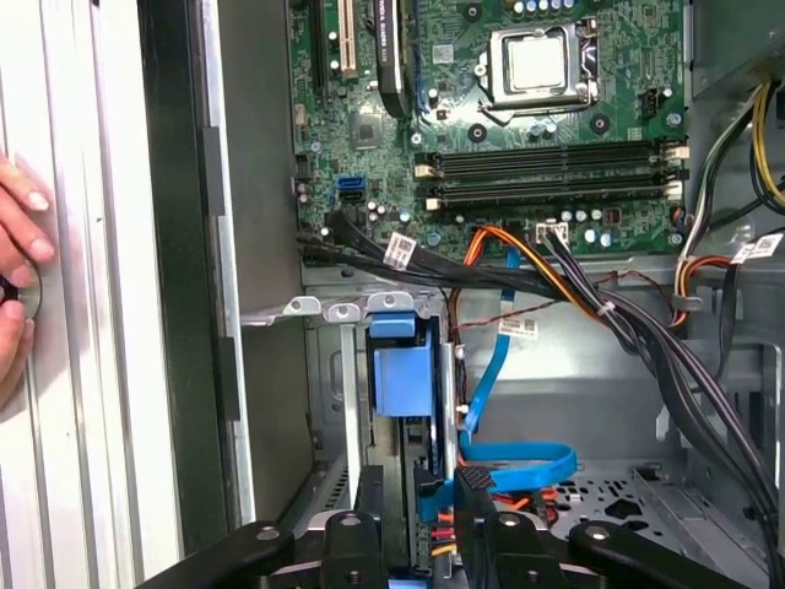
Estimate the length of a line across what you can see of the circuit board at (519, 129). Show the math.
True span ≈ 24.6 cm
Endpoints: (294, 129), (683, 129)
Span in pixels = 683 - 294 = 389 px
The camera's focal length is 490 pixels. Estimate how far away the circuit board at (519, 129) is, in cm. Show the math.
Distance from the camera = focal length · true span / span in pixels = 490 · 24.6 / 389 = 31.0 cm
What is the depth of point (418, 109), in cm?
31.0
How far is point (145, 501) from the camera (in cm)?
38.4
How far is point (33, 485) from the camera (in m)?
0.396
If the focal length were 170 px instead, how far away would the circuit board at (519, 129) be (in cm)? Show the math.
Distance from the camera = focal length · true span / span in pixels = 170 · 24.6 / 389 = 10.8 cm
